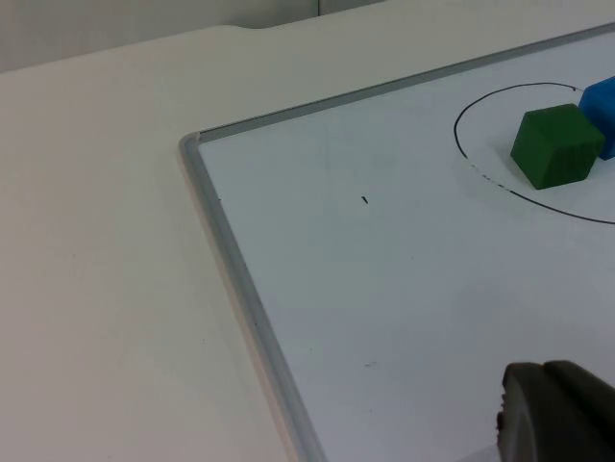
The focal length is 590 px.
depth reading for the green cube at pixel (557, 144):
49cm
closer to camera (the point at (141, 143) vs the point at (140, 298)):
the point at (140, 298)
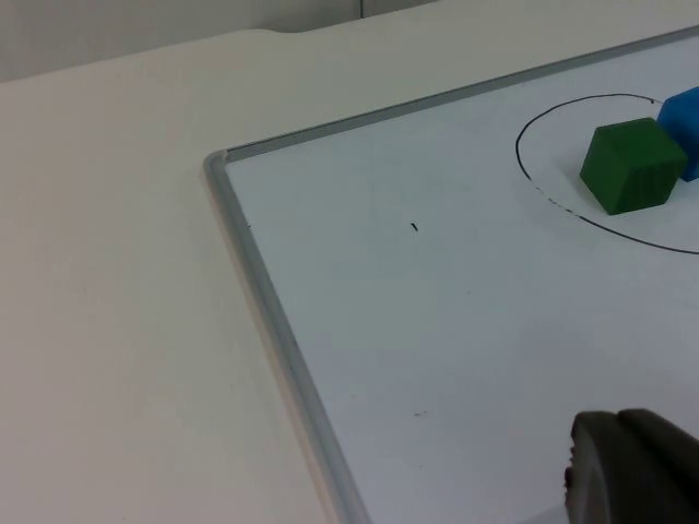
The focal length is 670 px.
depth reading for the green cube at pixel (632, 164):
49cm
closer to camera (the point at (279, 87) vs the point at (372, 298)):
the point at (372, 298)
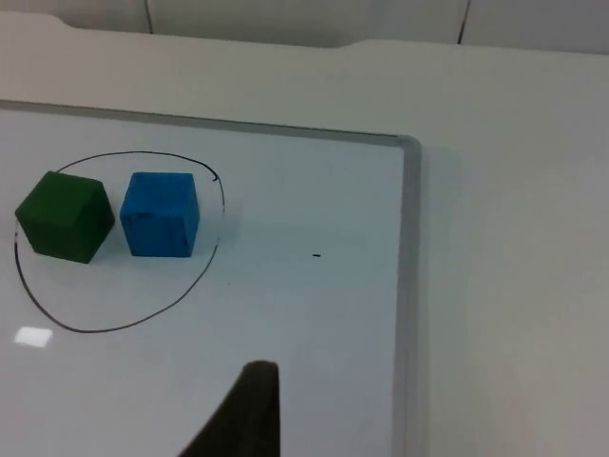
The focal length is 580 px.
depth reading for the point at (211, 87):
66cm
